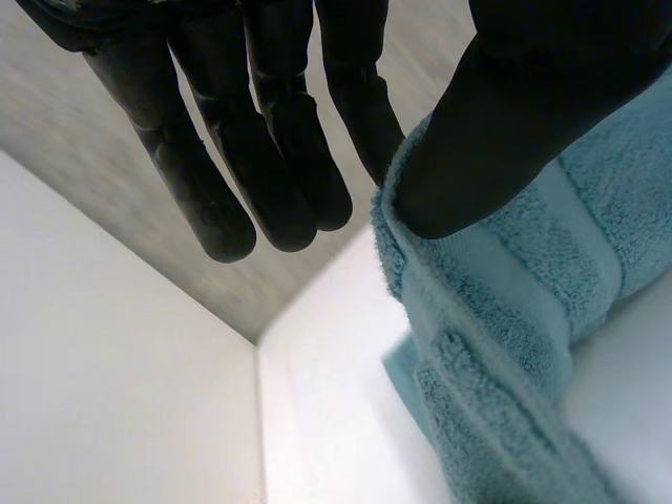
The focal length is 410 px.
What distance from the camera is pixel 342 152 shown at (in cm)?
72.4

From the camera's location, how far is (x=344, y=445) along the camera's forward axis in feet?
1.339

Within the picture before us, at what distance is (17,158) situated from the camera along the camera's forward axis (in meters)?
0.619

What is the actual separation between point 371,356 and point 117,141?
51.5 cm

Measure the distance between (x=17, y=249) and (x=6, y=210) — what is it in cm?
7.8

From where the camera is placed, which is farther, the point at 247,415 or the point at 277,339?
the point at 277,339

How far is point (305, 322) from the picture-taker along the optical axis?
67.6 centimetres

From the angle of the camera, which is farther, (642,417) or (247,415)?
(247,415)

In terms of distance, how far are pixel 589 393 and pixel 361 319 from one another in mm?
326

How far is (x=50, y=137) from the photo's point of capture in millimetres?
623

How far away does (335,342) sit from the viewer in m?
0.562

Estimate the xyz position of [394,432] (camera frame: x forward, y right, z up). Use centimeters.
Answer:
(37.3, 5.2, -16.0)

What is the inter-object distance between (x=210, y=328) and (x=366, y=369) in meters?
0.330

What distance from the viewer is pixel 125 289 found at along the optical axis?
1.922 ft

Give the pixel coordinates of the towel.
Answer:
(504, 348)

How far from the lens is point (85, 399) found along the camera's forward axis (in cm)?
39.6

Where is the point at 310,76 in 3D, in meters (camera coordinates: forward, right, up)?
(0.676, -0.044, 0.295)

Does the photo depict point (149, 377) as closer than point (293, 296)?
Yes
